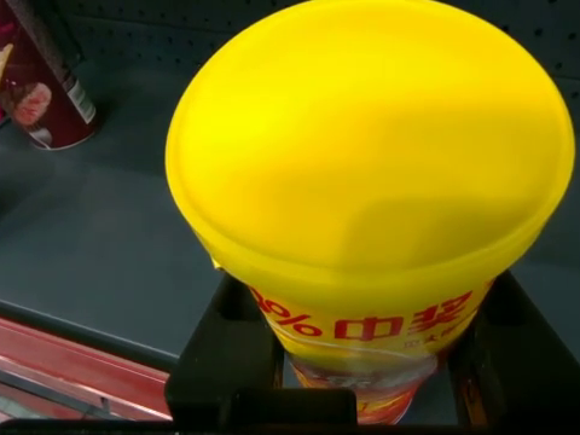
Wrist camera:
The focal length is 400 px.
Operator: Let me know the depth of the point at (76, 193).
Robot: Around 34.4 cm.
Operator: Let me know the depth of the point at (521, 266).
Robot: Around 26.4 cm.
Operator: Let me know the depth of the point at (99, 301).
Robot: Around 27.4 cm.
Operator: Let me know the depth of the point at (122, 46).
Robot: Around 44.9 cm.
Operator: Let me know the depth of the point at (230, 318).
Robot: Around 8.6 cm.
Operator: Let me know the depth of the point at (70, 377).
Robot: Around 26.3 cm.
